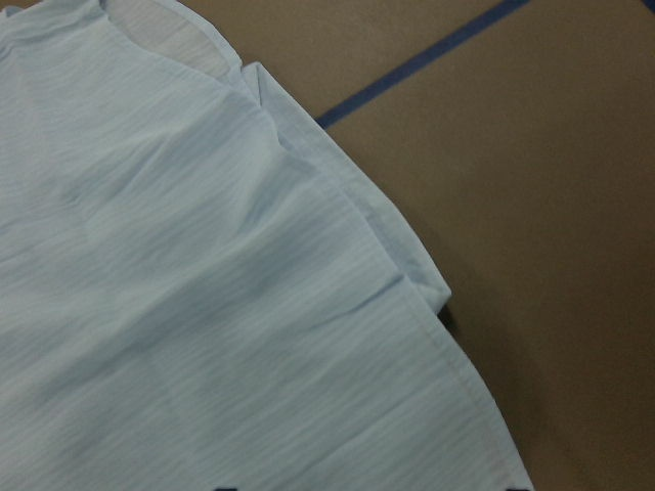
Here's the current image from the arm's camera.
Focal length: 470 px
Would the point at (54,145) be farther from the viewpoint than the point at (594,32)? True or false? True.
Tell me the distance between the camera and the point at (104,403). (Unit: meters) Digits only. 0.281
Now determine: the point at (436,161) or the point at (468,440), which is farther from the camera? point at (436,161)
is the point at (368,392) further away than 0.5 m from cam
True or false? False.
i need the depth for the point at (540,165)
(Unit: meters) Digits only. 0.260
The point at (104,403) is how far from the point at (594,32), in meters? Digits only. 0.359
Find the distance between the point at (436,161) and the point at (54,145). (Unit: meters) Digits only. 0.269
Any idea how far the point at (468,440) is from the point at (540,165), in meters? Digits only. 0.151
